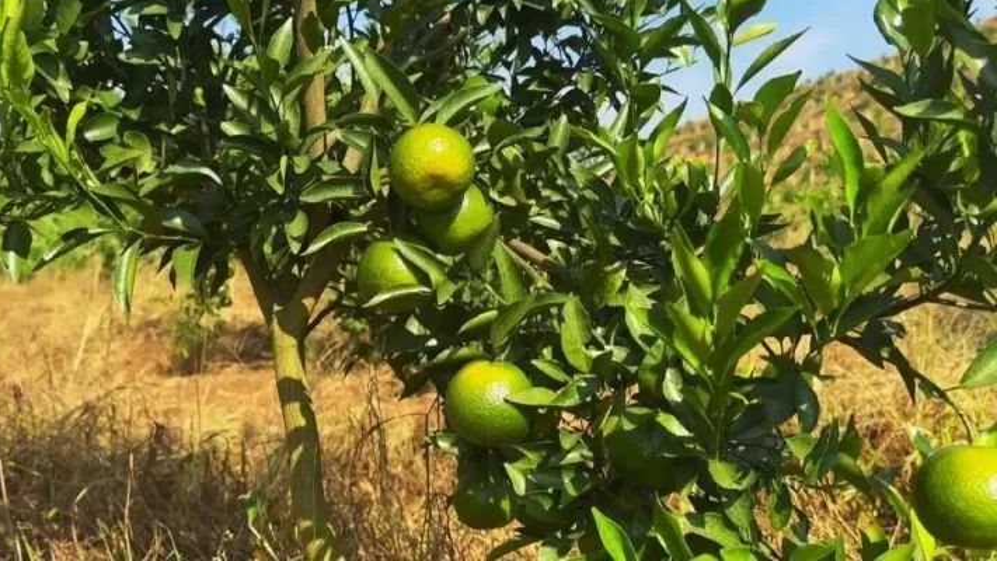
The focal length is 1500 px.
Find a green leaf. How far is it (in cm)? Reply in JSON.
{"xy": [846, 154], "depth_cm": 86.0}
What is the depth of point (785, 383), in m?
0.898
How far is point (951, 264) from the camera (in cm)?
93.3
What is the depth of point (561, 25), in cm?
122.9
